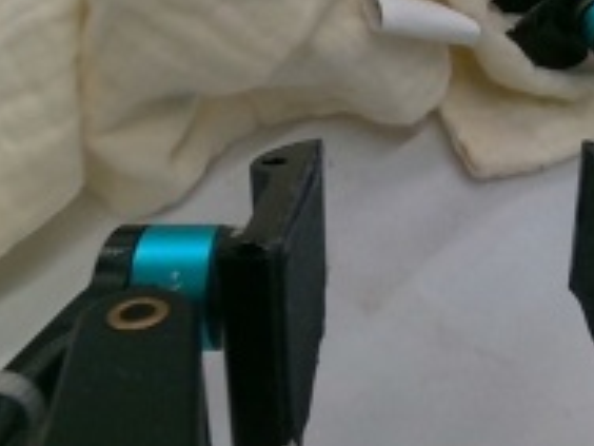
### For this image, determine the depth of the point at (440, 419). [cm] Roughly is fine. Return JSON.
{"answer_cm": 15}

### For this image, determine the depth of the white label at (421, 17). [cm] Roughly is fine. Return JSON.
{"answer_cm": 17}

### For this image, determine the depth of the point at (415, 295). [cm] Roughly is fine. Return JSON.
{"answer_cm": 17}

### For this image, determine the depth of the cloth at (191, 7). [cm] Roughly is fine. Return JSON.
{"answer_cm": 15}

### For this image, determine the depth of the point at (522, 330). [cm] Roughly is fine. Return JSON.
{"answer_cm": 17}

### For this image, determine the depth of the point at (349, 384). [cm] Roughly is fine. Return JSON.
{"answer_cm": 16}

